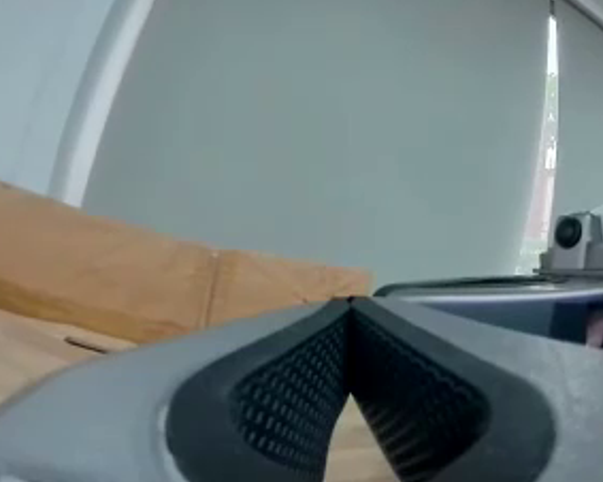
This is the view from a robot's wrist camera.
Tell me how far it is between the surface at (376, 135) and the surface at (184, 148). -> roughly 63.5cm
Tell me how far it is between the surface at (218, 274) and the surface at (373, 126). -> roughly 69.0cm
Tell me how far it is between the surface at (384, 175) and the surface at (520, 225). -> roughly 71.4cm
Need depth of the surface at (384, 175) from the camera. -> roughly 107.8cm
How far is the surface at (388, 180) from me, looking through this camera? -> roughly 108.3cm
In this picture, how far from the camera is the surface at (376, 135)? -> roughly 104.8cm
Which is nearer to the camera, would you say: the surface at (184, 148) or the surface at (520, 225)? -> the surface at (184, 148)
